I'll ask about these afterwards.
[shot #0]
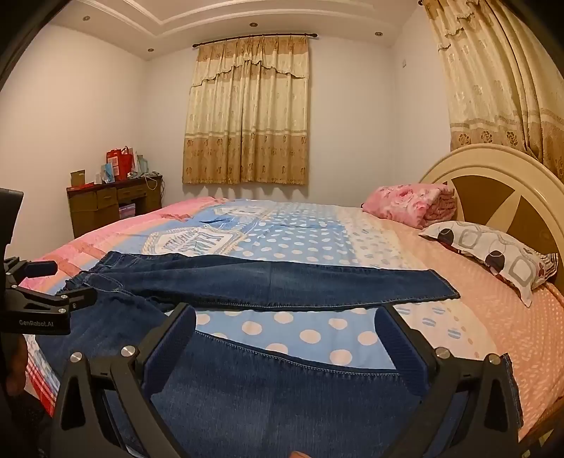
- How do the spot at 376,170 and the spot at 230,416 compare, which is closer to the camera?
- The spot at 230,416.
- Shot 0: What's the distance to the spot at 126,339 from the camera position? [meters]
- ~0.25m.
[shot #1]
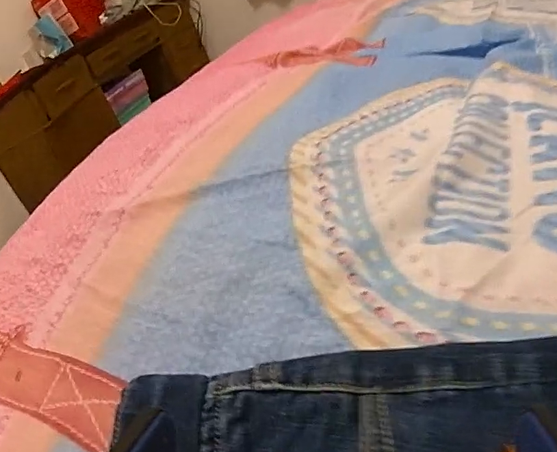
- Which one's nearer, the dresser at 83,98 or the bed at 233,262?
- The bed.
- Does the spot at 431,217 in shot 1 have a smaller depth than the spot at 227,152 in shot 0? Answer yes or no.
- Yes.
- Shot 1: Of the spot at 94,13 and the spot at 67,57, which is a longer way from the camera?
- The spot at 94,13.
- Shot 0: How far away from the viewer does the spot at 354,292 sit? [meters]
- ~0.42m.
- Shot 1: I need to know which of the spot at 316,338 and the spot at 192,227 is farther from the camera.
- The spot at 192,227.
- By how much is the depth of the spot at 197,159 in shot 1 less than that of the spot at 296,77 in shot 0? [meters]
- 1.59m.
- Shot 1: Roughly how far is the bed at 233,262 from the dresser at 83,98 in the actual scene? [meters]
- ~1.57m.
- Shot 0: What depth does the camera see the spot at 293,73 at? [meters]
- ~1.92m.
